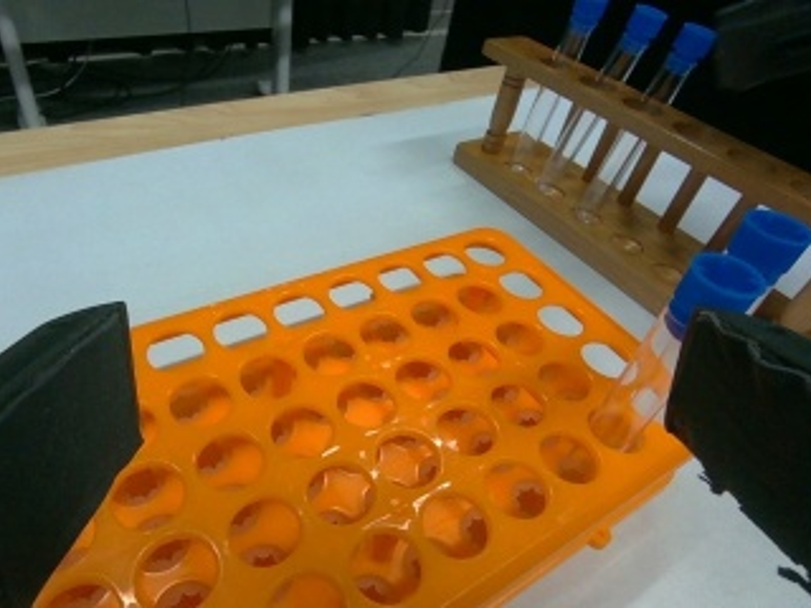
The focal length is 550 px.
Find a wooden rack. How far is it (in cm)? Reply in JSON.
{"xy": [634, 247], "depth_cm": 32.0}
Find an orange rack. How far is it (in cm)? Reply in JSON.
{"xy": [371, 467], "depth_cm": 15.5}
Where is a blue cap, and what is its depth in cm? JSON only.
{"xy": [774, 236], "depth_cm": 13.6}
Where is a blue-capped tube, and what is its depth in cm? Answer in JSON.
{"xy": [576, 36], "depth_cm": 30.1}
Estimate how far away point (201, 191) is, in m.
0.334
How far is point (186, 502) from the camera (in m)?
0.142
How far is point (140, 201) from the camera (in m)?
0.318
